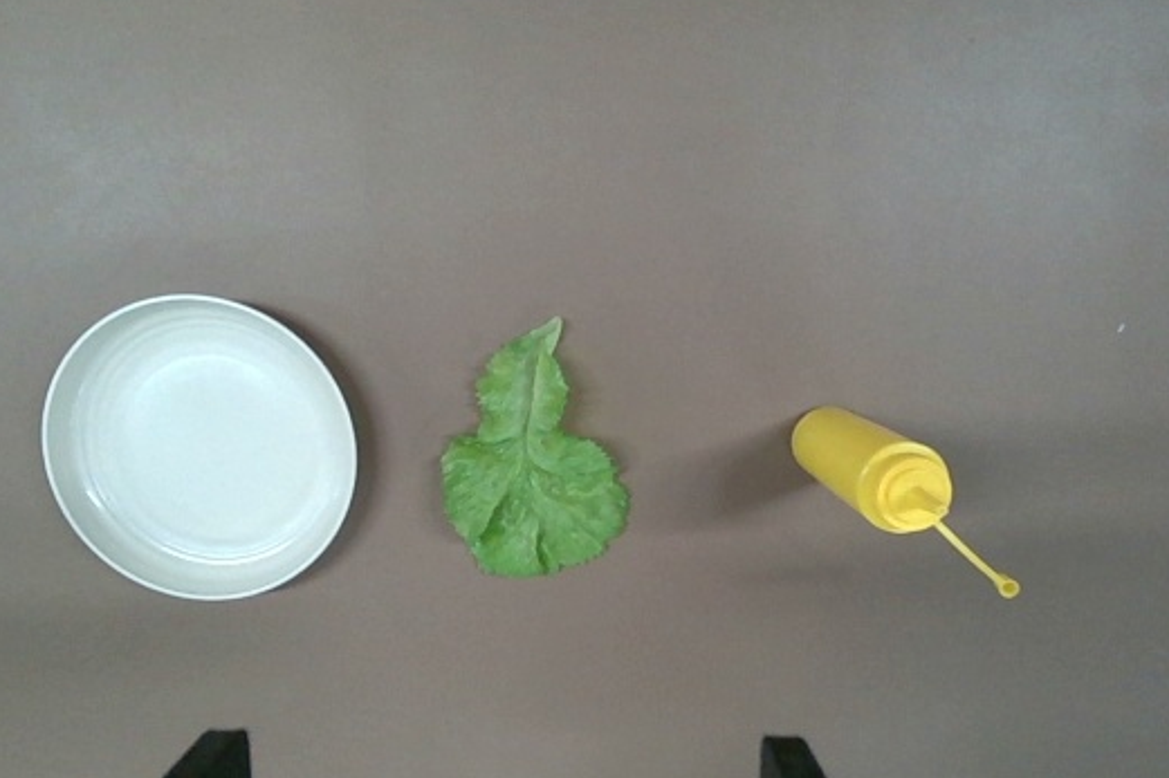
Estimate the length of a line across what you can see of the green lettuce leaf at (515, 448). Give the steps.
Real size ≈ 14.2 cm
Edge pixels: (485, 369), (562, 568)
Size in pixels = sqrt((562 - 485)^2 + (568 - 369)^2) = 213 px
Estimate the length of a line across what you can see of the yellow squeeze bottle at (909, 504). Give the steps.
Real size ≈ 4.5 cm
Edge pixels: (894, 533), (937, 454)
Size in pixels = sqrt((937 - 894)^2 + (533 - 454)^2) = 90 px
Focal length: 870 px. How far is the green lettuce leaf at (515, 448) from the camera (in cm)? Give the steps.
Distance from the camera = focal length * real size / size in pixels = 870 * 14.2 / 213 = 58.0 cm
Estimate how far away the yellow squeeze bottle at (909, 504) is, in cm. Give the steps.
Distance from the camera = focal length * real size / size in pixels = 870 * 4.5 / 90 = 43.5 cm
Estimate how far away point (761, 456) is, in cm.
57.6
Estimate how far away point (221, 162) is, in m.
0.535
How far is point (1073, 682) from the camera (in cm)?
61.1
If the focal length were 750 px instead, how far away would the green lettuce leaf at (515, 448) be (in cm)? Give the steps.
Distance from the camera = focal length * real size / size in pixels = 750 * 14.2 / 213 = 50.0 cm
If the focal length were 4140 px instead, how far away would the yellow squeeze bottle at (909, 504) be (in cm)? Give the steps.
Distance from the camera = focal length * real size / size in pixels = 4140 * 4.5 / 90 = 207.0 cm
